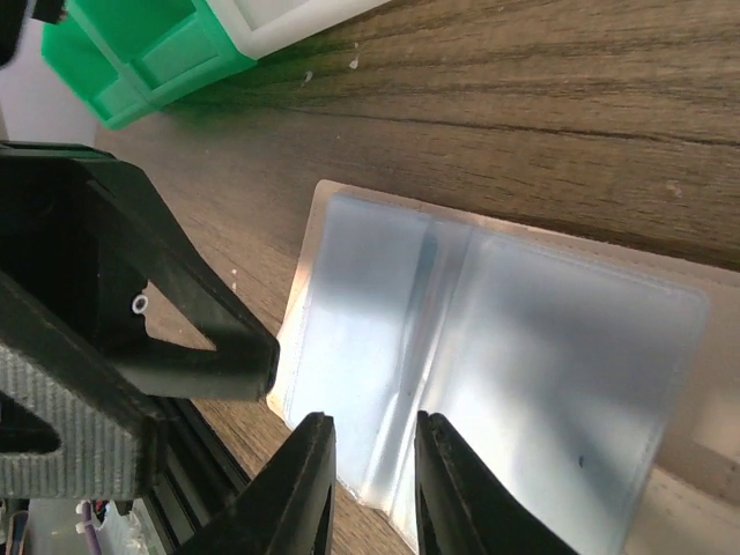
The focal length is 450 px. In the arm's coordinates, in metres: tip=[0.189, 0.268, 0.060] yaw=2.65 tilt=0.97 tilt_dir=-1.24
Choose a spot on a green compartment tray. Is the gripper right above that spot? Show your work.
Green compartment tray: pixel (130, 57)
Going straight down, the gripper lands at: (483, 420)
Offset right in the image ≈ -0.194 m
Offset up in the image ≈ 0.185 m
Image right, in the arm's axes = (cos(yaw), sin(yaw)) = (cos(2.65), sin(2.65)) = (-0.882, 0.472)
Image up, in the arm's axes = (-sin(yaw), cos(yaw)) = (-0.472, -0.882)
Move = offset right × image right + offset up × image up = -0.194 × (-0.882, 0.472) + 0.185 × (-0.472, -0.882) = (0.084, -0.255) m
New position = tip + move = (0.189, 0.268) + (0.084, -0.255) = (0.273, 0.013) m
Length of the move = √(0.084² + (-0.255)²) = 0.268 m
Lined up (within 0.02 m)? 0.268 ≥ 0.02, so no
